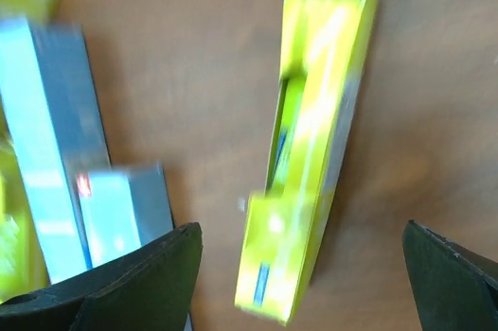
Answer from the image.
**Would turning the camera to the right make the yellow toothpaste box at <328, 17> drift toward the edge of the frame?
A: no B: yes**
A

**If this photo were flipped left to right, which half would the part of the yellow toothpaste box at <328, 17> appear in, right or left?
A: left B: right**
A

**Suppose the blue box at <42, 62> gets flicked horizontally so it crosses the whole picture before leaving. Does it go right or left?
A: left B: right**
B

